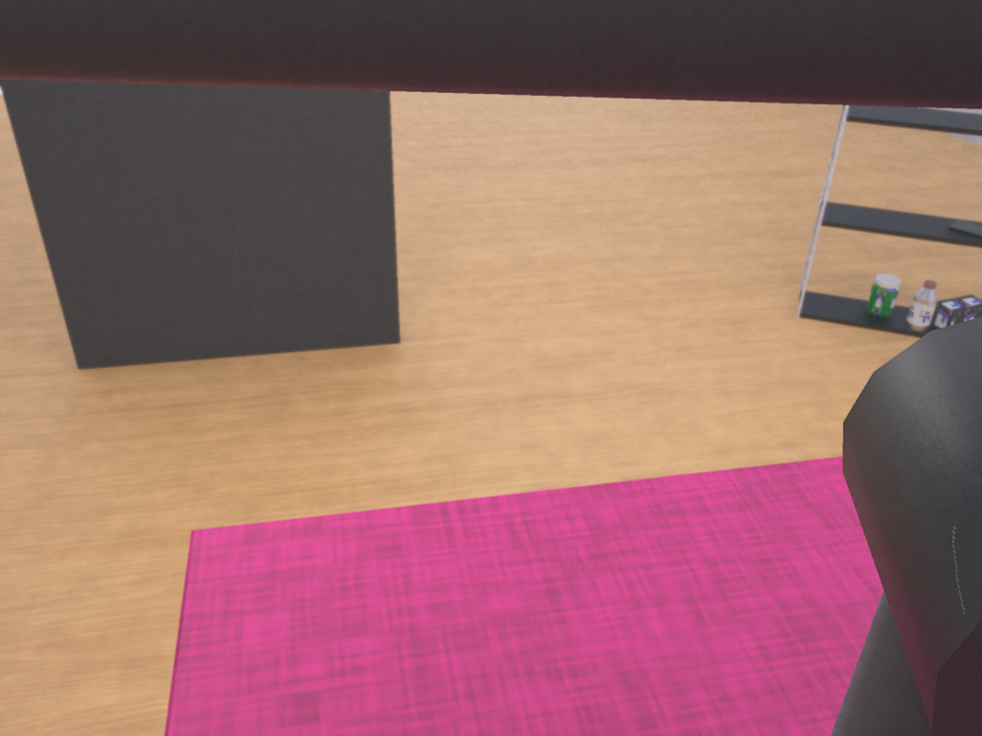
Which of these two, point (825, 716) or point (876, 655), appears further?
point (825, 716)

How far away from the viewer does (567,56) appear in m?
0.14

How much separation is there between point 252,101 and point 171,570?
0.99m

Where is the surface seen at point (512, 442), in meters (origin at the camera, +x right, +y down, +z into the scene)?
(0.047, 0.163, 1.932)

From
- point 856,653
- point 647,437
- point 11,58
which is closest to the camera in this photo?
point 11,58

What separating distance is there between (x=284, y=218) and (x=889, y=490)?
2.00 metres

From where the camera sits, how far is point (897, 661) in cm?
15.1

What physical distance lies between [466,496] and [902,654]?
1.64 meters

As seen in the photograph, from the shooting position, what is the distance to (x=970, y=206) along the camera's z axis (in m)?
3.17

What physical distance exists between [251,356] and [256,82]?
2.11 m

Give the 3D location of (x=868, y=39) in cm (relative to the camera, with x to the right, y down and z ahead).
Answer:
(5.1, -4.5, 12.0)

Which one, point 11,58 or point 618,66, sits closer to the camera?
point 618,66

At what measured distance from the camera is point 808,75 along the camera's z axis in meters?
0.13

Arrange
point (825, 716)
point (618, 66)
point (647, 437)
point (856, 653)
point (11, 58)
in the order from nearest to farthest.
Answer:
point (618, 66)
point (11, 58)
point (825, 716)
point (856, 653)
point (647, 437)

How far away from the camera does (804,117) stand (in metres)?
4.08

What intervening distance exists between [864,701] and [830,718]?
168 mm

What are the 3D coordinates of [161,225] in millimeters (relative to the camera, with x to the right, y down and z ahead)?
(-746, -323, 1990)

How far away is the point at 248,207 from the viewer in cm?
200.7

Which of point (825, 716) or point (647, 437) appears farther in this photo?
point (647, 437)

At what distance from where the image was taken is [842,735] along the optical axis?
17.2cm

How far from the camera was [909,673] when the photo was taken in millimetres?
147

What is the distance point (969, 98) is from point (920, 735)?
104 mm

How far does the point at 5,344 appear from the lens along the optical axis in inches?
88.07
